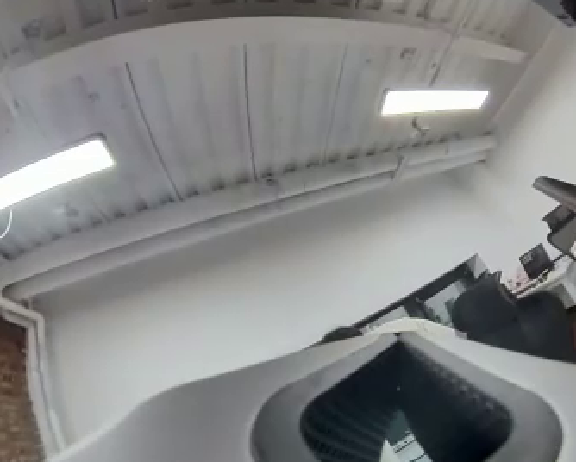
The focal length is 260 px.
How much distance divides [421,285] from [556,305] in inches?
76.36

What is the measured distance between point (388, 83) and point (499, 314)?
2.041 meters

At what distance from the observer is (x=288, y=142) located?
7.341 ft

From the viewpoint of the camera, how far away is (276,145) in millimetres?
2229

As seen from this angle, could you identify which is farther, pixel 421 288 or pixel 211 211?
pixel 421 288

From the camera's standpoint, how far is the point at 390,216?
265.5 centimetres

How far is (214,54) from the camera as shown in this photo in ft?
4.725

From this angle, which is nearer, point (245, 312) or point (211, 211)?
point (211, 211)

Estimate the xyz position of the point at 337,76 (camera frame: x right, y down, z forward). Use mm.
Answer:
(310, -1175, 1773)

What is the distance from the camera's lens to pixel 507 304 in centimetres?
57.8

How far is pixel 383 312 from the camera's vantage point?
2.232 m

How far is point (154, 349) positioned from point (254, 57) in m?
2.234

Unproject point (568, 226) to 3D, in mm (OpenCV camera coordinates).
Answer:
(2143, 18, 1260)

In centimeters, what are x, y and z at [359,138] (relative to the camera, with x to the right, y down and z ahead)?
(68.1, -93.3, 244.4)

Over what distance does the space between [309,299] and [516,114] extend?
302.5cm

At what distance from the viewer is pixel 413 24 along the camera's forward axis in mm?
1359

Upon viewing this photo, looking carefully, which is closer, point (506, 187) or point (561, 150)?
point (561, 150)

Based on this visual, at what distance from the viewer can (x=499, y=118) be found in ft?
7.248

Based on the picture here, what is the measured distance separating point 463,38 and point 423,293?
7.935 feet

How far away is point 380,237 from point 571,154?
226.9cm

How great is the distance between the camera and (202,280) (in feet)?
7.708
